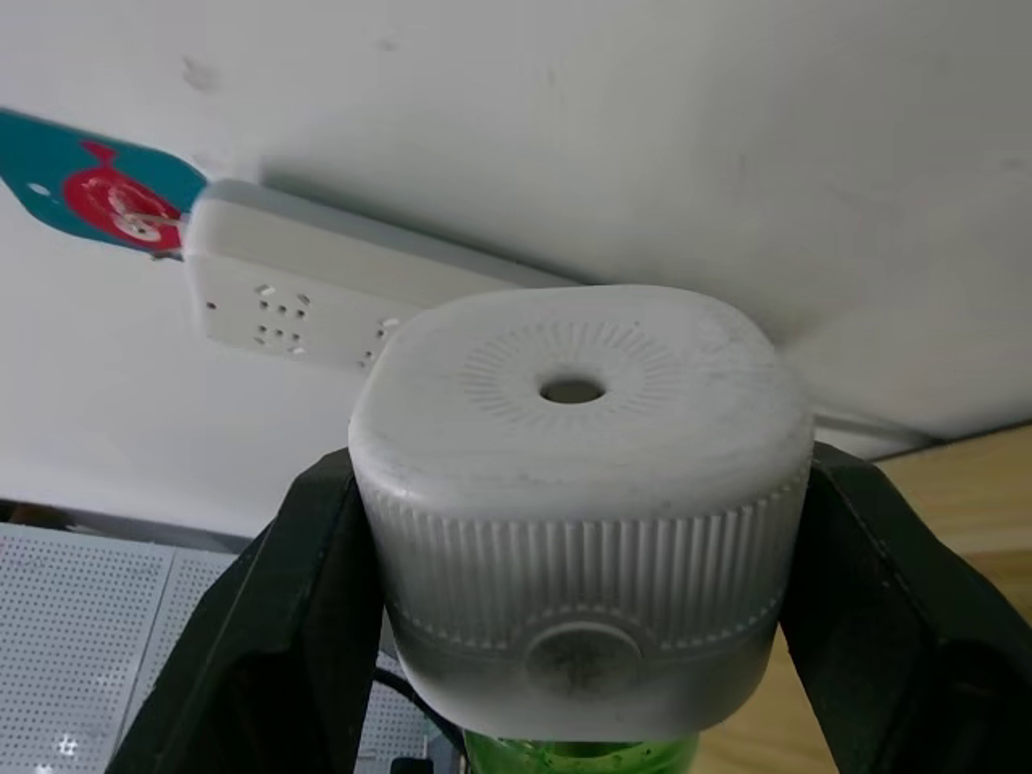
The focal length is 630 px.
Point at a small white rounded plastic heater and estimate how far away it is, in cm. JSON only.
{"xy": [582, 458], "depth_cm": 6.6}
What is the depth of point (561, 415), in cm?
7.5
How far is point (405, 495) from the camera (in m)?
0.07
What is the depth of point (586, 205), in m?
0.20
